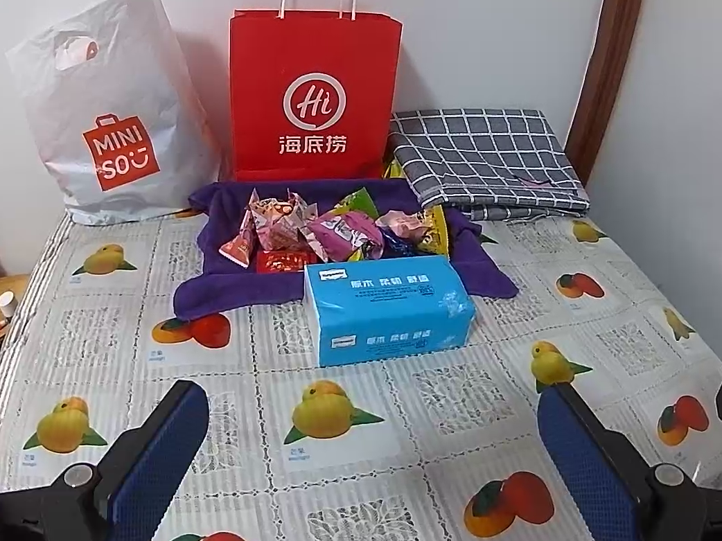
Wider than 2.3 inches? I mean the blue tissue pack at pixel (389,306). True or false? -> true
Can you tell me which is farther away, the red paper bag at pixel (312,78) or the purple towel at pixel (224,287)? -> The red paper bag sits farther back.
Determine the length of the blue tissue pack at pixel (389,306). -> Approximately 6.2 inches.
